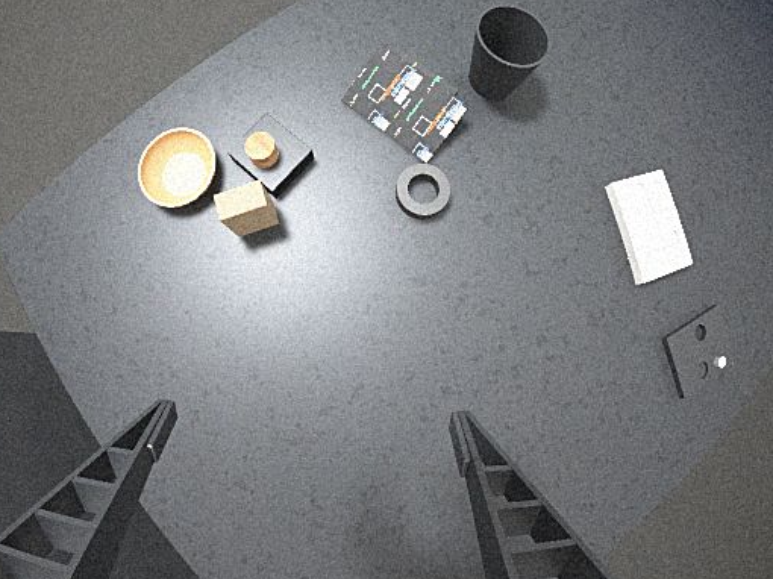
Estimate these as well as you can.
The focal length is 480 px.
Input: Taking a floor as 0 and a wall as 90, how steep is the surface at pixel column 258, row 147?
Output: 0 degrees
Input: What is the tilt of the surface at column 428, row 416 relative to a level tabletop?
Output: 0 degrees
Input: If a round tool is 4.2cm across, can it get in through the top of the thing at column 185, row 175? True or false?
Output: true
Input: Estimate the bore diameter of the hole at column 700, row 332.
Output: 1.9cm
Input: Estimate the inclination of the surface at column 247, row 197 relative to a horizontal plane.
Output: 0 degrees
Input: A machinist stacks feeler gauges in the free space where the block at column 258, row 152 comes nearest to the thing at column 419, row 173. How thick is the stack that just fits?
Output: 9.1cm
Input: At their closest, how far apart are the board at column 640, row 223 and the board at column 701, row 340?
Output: 6.1cm
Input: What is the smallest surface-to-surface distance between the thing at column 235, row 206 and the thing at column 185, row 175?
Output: 3.1cm
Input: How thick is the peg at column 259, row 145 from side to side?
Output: 2.9cm
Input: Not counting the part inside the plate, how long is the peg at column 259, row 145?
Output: 2.5cm
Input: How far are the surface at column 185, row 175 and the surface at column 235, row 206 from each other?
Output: 11.9cm
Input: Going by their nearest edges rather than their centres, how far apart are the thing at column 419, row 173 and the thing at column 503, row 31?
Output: 10.9cm
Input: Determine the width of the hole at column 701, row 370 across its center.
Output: 2.1cm
